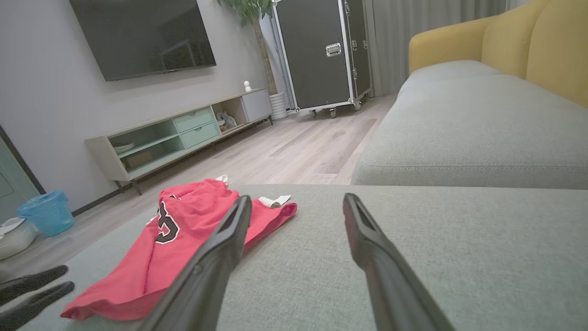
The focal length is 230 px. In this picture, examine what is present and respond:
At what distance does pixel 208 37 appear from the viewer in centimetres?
256.9

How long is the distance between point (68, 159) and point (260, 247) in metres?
2.14

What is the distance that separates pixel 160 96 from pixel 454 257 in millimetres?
2587

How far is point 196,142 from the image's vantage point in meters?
2.15

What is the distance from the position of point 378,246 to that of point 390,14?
3.62 meters

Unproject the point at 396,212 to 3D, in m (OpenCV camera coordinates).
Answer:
(0.131, 0.037, 0.292)

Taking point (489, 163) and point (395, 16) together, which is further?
point (395, 16)

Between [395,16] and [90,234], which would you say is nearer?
[90,234]

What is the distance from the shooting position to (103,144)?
163.8cm

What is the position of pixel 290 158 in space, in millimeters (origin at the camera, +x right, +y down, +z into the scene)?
(-31, -196, 1723)

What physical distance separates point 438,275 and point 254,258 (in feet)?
0.62

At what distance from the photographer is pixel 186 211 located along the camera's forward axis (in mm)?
357

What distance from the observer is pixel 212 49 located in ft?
8.58

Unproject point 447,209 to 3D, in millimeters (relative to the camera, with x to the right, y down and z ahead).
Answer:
(188, 31, 276)

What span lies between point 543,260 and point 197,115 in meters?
2.37

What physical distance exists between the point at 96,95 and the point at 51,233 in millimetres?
1079

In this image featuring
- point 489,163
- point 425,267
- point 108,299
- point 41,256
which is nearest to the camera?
point 425,267

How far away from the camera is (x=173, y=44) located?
2.14 meters

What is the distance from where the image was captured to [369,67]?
2942mm

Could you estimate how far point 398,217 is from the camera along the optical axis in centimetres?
28.0

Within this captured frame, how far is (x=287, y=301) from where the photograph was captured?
209 mm

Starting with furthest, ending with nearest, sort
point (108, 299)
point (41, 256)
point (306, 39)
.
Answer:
1. point (306, 39)
2. point (41, 256)
3. point (108, 299)

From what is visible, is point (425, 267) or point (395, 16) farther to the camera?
point (395, 16)
